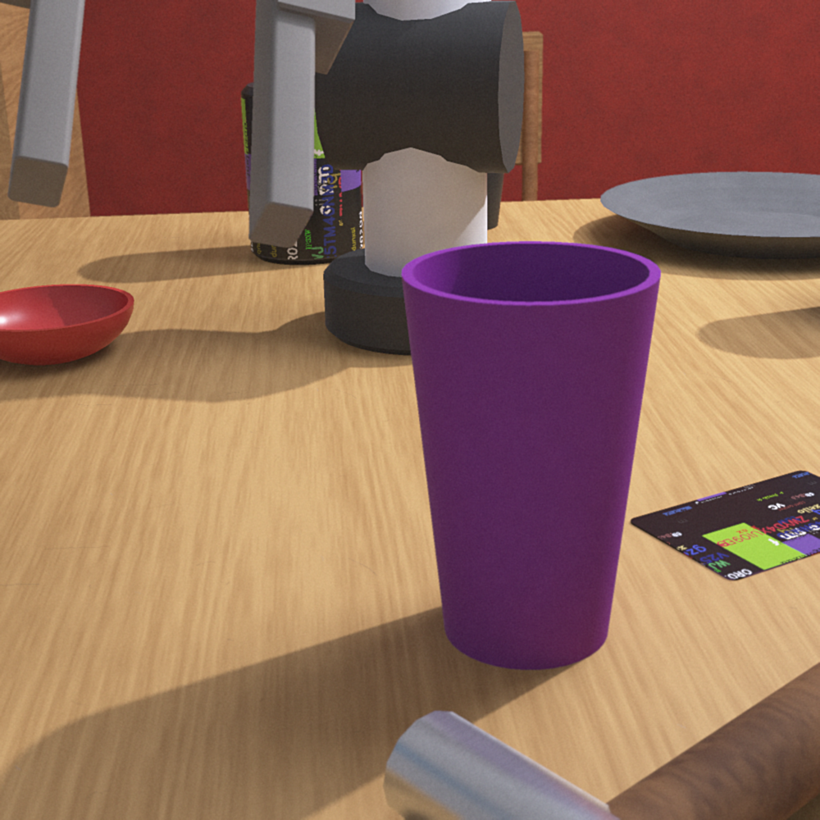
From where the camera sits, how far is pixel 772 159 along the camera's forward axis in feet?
9.582

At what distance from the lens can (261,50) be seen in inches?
15.18

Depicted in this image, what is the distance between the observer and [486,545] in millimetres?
357

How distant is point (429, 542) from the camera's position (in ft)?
1.476

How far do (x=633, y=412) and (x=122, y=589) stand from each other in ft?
0.587

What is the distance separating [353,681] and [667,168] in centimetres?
268.5

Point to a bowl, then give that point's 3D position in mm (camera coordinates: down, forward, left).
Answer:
(57, 313), at (-51, 692, 188)

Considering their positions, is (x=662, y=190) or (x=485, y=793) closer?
(x=485, y=793)

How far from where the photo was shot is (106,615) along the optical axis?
40.6 centimetres

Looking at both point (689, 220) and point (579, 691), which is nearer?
point (579, 691)

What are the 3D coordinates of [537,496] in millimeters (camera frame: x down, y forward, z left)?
(23, 346, -34)

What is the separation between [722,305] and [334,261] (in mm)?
218

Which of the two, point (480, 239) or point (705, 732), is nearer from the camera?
point (705, 732)

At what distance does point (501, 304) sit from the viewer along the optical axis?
324 mm

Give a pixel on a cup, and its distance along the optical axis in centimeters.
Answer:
(529, 436), 33.9 centimeters

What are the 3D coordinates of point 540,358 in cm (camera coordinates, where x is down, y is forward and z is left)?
(-1.3, 32.9, -3.3)

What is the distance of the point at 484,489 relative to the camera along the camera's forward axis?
0.349 m

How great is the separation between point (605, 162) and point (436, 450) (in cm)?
263.7

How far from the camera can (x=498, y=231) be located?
909mm
